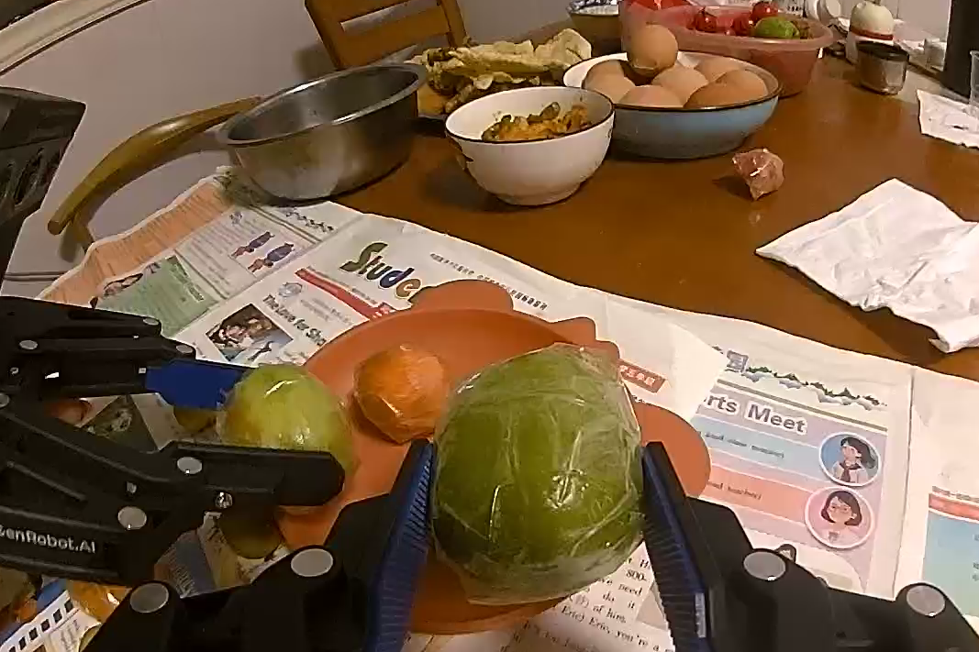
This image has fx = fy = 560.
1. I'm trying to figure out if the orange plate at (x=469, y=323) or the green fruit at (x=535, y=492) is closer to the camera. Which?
green fruit
